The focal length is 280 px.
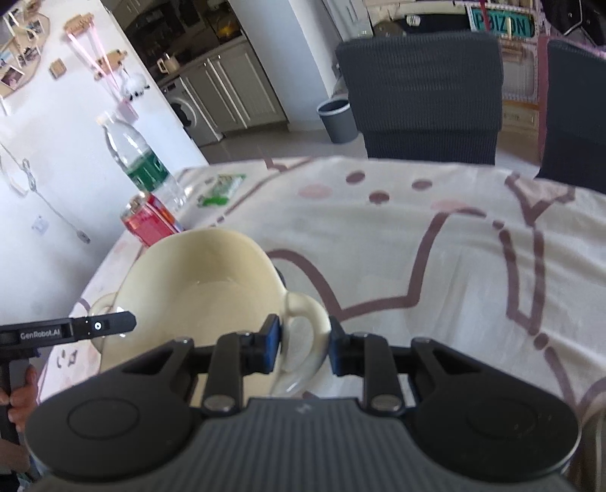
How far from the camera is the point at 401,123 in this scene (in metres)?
0.62

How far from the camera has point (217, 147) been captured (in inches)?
100.03

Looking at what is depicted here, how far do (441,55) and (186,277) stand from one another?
64.0 cm

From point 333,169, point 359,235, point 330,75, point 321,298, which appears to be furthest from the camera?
point 330,75

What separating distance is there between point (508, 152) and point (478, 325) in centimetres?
160.2

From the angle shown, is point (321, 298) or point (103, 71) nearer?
point (321, 298)

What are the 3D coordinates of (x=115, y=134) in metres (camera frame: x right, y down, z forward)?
(-0.292, -0.193, 0.339)

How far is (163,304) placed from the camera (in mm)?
206

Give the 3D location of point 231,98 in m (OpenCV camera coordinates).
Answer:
(-0.604, -1.373, 2.105)

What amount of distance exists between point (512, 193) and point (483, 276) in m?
0.12

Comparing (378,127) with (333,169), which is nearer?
(333,169)

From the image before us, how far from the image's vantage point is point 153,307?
20.3cm

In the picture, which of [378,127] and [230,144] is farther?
[230,144]

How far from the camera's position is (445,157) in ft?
2.13

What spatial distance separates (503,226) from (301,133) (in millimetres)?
2084

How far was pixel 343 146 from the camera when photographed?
1764 mm

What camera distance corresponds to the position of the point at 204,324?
7.68 inches

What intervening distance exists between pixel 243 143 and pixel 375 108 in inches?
78.53

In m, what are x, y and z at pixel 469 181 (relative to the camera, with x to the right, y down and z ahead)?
(0.196, -0.089, 0.280)

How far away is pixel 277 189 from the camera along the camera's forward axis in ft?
1.32

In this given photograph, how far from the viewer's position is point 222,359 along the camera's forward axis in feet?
0.25

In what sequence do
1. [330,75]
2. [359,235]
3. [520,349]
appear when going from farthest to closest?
[330,75], [359,235], [520,349]

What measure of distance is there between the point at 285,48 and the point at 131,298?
1.97 meters
